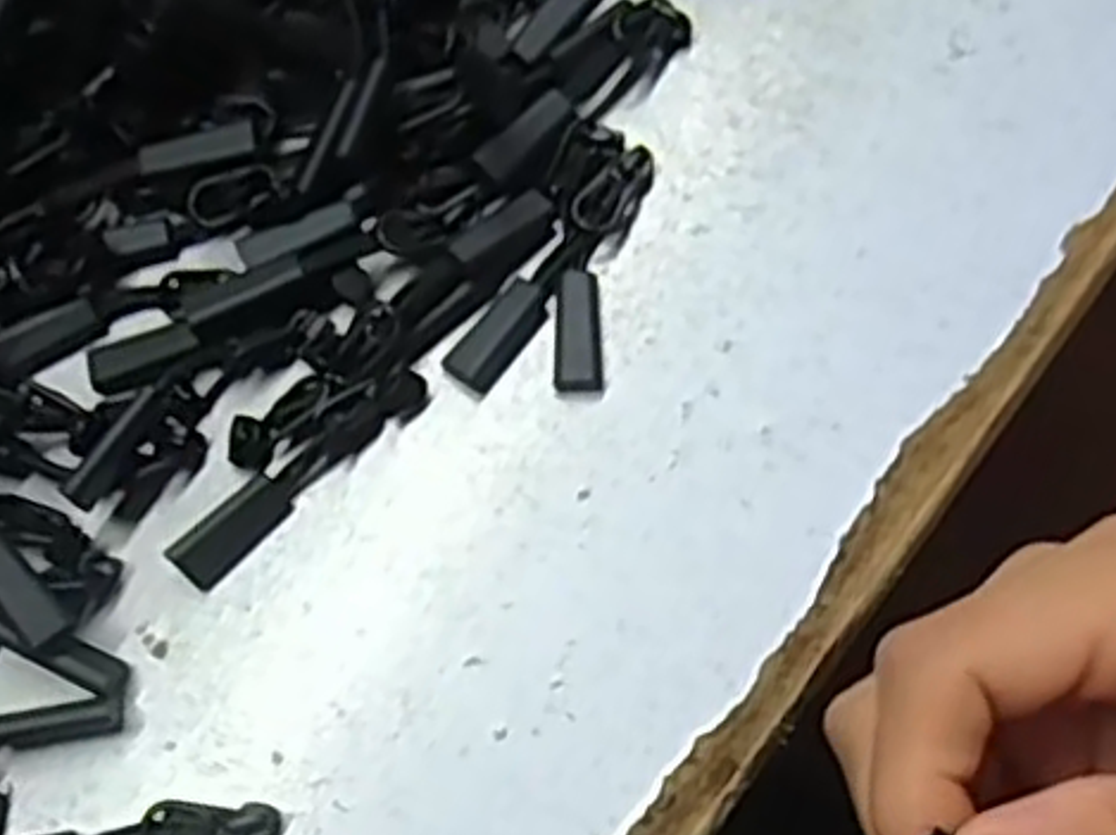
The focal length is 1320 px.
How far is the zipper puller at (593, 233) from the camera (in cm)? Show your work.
Endpoints: (621, 135), (560, 397)
Actual span ≈ 5.3 cm
Span in pixels = sqrt((621 - 560)^2 + (397 - 135)^2) = 269 px
Depth = focal length * actual span / span in pixels = 1320 * 5.3 / 269 = 26.0 cm
